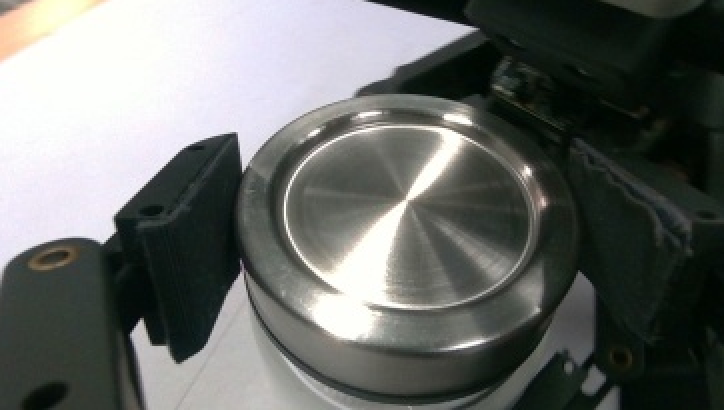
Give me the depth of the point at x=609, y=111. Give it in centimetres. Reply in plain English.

The distance from the camera to the point at x=609, y=111 is 11.1 centimeters.

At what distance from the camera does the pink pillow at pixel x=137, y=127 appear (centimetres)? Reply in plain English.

This photo doesn't show any pink pillow.

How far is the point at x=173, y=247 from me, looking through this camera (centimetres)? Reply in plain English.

The range from the camera to the point at x=173, y=247 is 7.3 centimeters.

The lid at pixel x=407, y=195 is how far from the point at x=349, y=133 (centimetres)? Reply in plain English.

The straight-line distance between the point at x=349, y=133 and the lid at pixel x=407, y=195 is 2.3 centimeters.

